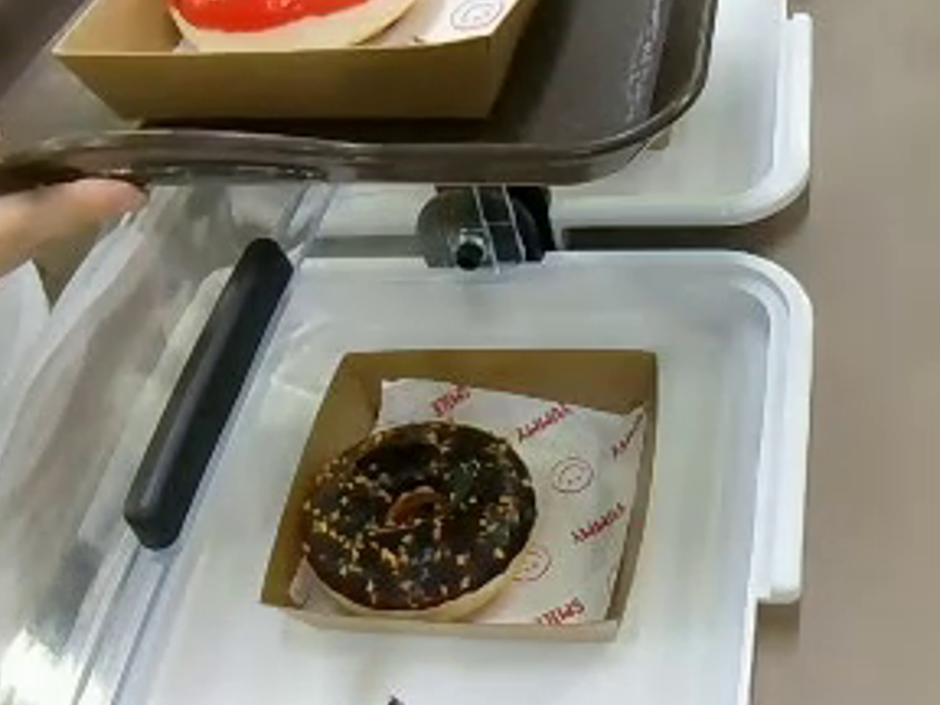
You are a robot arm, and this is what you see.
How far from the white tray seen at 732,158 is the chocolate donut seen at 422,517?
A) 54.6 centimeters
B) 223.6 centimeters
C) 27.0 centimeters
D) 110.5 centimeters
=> C
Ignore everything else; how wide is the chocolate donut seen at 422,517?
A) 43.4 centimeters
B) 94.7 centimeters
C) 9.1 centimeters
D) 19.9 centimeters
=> C
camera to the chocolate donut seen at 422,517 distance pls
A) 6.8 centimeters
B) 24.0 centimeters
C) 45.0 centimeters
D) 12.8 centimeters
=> C
